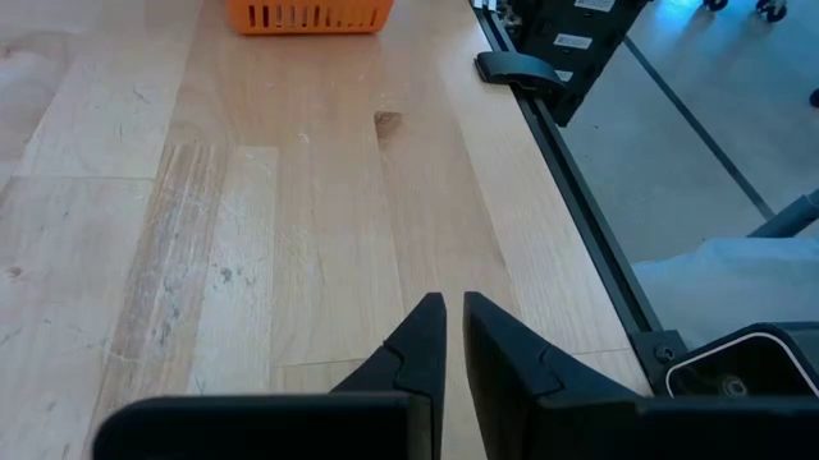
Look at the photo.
the orange bin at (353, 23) horizontal side vs hand: Left.
the orange bin vertical alignment error from the gripper axis, hand camera: 91mm up.
